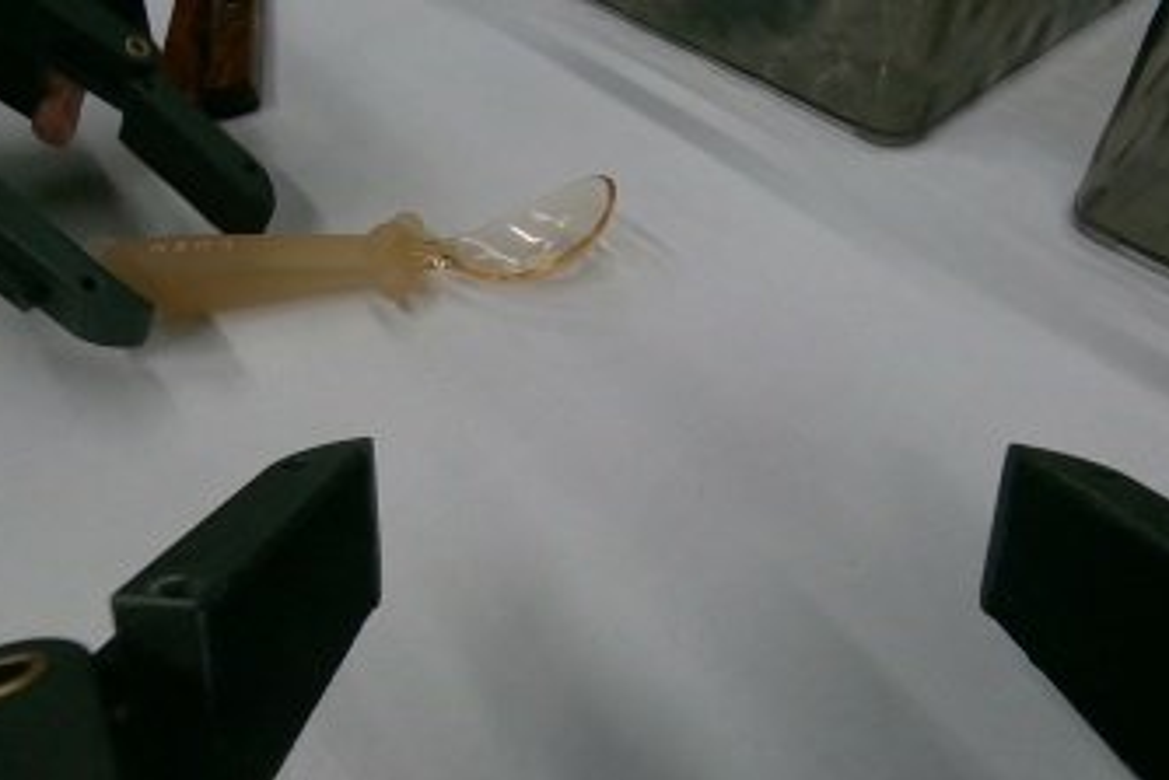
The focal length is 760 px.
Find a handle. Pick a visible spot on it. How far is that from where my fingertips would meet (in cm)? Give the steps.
Where the fingertips would meet: at (664, 477), depth: about 11.2 cm
Handle: at (201, 274), depth: about 18.1 cm
Forward = object depth - fingertip depth = 18.1 - 11.2 = 6.9 cm
Right of the fingertips: about -10.6 cm
Down from the fingertips: about -4.4 cm
Distance = sqrt(forward^2 + right^2 + down^2) = sqrt(6.9^2 + (-10.6)^2 + (-4.4)^2) = 13.4 cm
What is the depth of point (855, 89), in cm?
19.3
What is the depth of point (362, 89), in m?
0.248
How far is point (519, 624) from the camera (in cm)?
13.4
